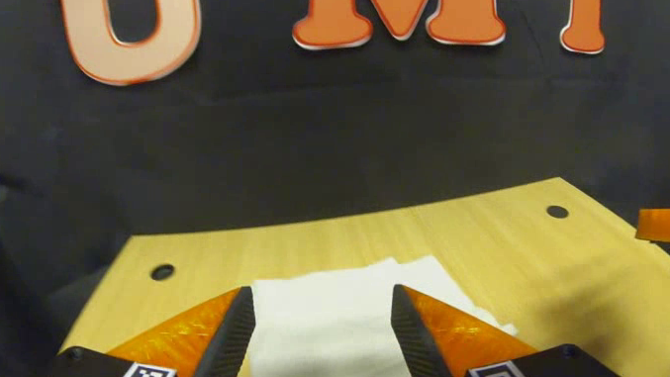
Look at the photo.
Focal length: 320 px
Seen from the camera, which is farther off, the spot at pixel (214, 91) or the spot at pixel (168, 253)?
spot at pixel (168, 253)
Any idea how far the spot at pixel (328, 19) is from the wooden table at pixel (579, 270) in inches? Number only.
25.2
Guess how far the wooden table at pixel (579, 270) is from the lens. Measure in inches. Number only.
17.4
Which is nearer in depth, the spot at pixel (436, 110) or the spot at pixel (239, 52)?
spot at pixel (239, 52)
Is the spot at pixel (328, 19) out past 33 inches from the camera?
No.
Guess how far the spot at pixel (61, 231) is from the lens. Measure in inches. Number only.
20.2
